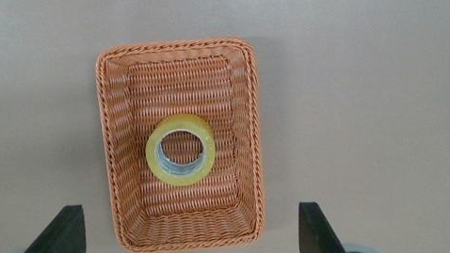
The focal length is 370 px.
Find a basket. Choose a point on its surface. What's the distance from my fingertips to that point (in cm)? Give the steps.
Where the fingertips would meet: at (191, 210), depth ≈ 16.4 cm
Basket: at (176, 45), depth ≈ 56.7 cm
Forward = object depth − fingertip depth = 56.7 − 16.4 = 40.3 cm
Right of the fingertips ≈ -5.0 cm
Down from the fingertips ≈ -11.0 cm
Total distance = √(forward² + right² + down²) = √(40.3² + (-5.0)² + (-11.0)²) = 42.1 cm
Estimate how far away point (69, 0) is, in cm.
59.9
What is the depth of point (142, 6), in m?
0.602
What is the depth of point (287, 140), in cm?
63.7
